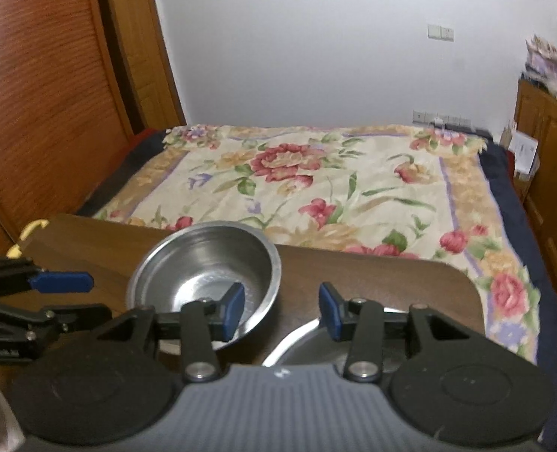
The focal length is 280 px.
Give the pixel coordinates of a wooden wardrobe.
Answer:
(50,108)

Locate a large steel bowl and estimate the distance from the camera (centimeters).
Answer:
[206, 273], 22.4 centimeters

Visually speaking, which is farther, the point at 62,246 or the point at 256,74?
the point at 256,74

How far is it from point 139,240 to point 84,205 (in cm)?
79.9

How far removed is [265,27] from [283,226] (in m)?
1.531

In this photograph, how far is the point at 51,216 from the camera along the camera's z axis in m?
0.768

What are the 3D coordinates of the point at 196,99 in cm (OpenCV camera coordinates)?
(-66.8, -103.2, 202.1)

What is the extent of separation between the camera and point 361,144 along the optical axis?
0.976 meters

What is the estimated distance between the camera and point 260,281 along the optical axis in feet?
0.685

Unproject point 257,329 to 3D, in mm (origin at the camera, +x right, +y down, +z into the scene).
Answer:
(-17, 82, 210)

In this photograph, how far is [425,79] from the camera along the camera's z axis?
4.574 feet

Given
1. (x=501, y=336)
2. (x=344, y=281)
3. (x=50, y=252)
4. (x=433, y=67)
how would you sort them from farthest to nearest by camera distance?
(x=433, y=67) > (x=501, y=336) > (x=50, y=252) > (x=344, y=281)

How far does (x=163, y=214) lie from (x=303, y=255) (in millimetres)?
674

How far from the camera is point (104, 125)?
3.099 feet

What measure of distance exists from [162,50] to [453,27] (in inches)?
80.43

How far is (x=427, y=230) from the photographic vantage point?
61.5 cm

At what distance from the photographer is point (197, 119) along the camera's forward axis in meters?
2.153

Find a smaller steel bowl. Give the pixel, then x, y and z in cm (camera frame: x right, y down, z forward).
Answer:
[300,337], at (1.3, 6.7, 15.8)

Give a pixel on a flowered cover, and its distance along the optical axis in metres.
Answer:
[319, 187], 0.813 metres

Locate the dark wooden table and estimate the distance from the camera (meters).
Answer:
(394, 285), 0.217 meters

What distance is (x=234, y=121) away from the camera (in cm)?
207.4

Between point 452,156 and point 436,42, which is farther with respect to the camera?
point 436,42
